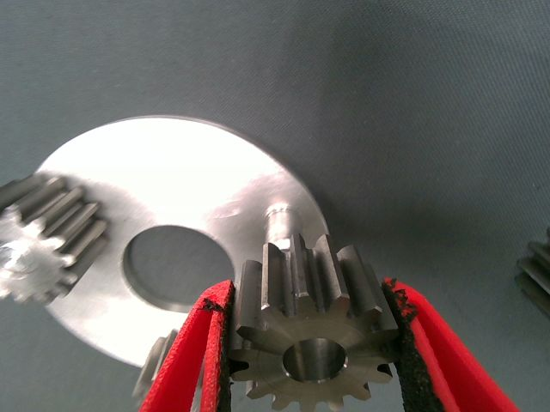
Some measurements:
1. Which has the lower depth value, point (92, 289) or point (186, 158)?
Point (186, 158).
2. Estimate how far from the lens point (302, 142) is.
About 131 mm.
3. In this picture, how far from the camera is point (467, 190)?
About 142 mm.
4. Is point (100, 270) nearer the camera than point (189, 325), or is it the reverse?
Point (189, 325).
5. Looking at this photo, what's the depth of point (172, 46)?
About 116 mm.
